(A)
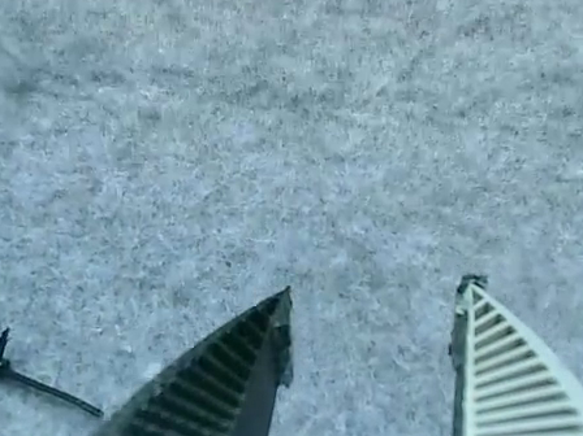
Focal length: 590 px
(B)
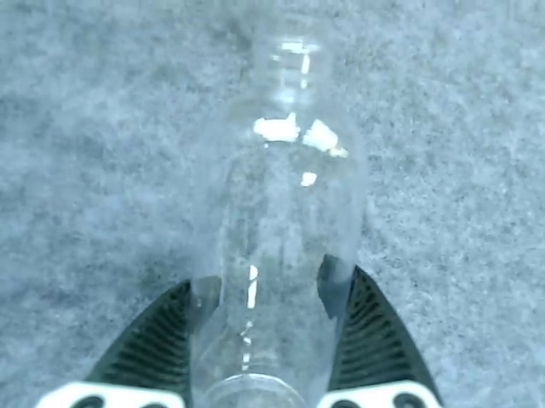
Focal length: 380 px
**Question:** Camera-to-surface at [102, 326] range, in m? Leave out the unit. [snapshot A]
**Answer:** 0.177

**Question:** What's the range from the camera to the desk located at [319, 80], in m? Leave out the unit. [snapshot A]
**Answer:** 0.186

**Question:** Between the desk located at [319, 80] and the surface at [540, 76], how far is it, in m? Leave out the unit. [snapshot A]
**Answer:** 0.068

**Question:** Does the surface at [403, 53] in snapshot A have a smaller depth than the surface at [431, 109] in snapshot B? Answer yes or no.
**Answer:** no

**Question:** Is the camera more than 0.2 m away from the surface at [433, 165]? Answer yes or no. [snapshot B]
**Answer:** no

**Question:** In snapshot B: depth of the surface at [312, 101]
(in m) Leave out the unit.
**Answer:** 0.139

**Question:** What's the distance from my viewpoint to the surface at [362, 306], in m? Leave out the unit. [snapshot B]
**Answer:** 0.102

